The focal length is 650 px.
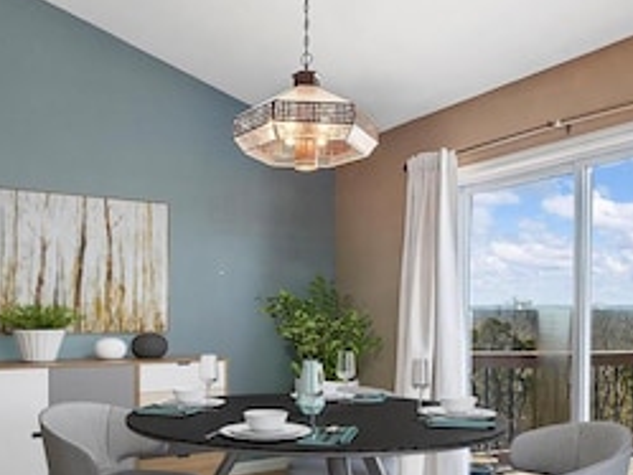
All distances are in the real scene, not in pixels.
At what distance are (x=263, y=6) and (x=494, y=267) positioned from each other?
6.65 ft

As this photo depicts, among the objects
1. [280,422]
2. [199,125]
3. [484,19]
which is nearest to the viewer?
[280,422]

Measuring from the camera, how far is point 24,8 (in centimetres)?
418

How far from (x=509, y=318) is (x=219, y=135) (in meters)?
2.40

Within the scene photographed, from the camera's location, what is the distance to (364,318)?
15.4 ft

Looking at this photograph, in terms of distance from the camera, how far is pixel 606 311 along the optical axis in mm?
3350

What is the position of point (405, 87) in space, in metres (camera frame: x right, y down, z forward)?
(0.55, -0.89, 4.14)

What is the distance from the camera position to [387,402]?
111 inches

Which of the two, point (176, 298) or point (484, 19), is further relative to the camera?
point (176, 298)

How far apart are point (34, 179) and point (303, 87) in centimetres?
232

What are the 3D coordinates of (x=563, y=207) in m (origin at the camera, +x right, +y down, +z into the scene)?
(1.35, -0.14, 3.60)

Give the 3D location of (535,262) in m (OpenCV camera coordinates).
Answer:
(1.26, 0.17, 3.77)

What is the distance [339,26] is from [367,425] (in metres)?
2.31

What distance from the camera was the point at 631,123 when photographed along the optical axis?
315 centimetres

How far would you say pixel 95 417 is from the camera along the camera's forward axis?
9.23ft

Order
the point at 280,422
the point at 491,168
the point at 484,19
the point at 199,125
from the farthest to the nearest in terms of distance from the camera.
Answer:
1. the point at 199,125
2. the point at 491,168
3. the point at 484,19
4. the point at 280,422

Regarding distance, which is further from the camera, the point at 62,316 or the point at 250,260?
the point at 250,260

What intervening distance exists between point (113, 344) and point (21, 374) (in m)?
0.56

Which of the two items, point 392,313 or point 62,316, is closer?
point 62,316

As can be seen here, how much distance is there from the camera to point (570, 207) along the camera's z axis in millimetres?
3545

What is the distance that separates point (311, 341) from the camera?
454 centimetres

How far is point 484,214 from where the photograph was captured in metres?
4.18

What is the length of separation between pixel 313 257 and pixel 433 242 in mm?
1308
